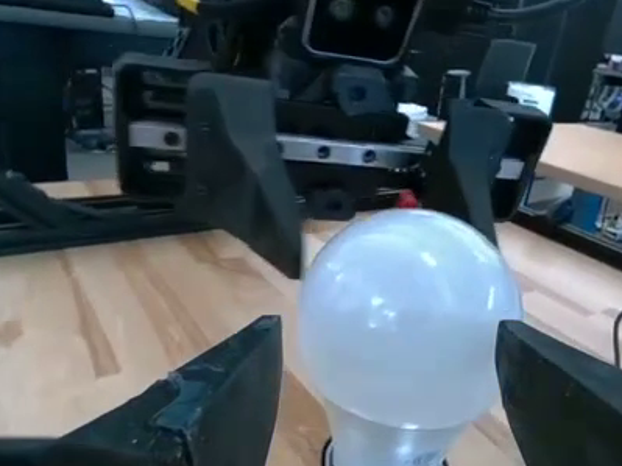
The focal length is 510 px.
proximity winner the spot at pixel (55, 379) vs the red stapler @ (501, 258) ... can't see any red stapler
farther from lens, the spot at pixel (537, 324) or the lightbulb @ (407, 338) ... spot at pixel (537, 324)
depth order the spot at pixel (618, 53) vs the spot at pixel (502, 228) - farther ... spot at pixel (618, 53)
